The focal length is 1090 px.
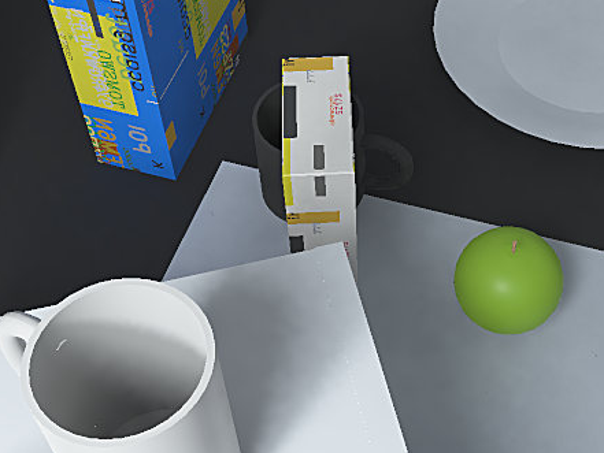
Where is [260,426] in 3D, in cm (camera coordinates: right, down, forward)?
(-1.9, 9.1, 50.0)

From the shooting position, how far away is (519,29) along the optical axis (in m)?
0.891

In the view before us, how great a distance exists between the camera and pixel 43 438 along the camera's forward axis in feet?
1.650

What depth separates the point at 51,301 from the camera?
0.760m

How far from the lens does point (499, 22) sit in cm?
89.5

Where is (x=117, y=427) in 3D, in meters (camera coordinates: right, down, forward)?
(-0.083, 0.091, 0.498)

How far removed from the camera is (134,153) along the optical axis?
2.654 ft

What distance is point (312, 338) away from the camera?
52.6 centimetres

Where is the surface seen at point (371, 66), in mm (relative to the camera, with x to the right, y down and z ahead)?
(56, -129, 880)

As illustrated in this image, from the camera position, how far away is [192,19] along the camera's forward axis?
30.54 inches

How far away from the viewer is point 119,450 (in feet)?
1.260

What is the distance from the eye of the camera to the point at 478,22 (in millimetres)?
890
